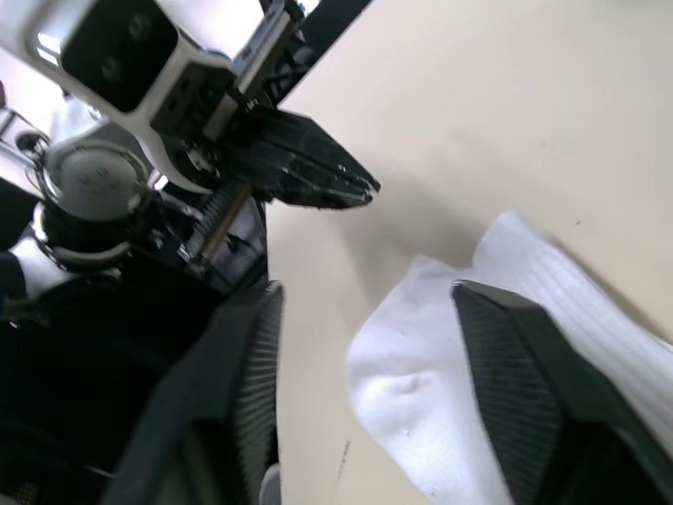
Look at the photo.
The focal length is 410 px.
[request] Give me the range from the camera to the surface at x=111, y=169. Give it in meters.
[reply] Approx. 0.252 m.
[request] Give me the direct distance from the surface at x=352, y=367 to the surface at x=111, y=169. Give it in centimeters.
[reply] Approx. 18.8 cm.
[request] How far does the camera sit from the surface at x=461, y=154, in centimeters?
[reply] Approx. 23.2 cm.
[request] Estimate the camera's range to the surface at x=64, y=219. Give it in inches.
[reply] Approx. 10.9 in.
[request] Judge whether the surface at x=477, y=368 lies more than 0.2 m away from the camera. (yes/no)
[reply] No.
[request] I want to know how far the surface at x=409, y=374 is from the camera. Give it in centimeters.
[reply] Approx. 17.6 cm.
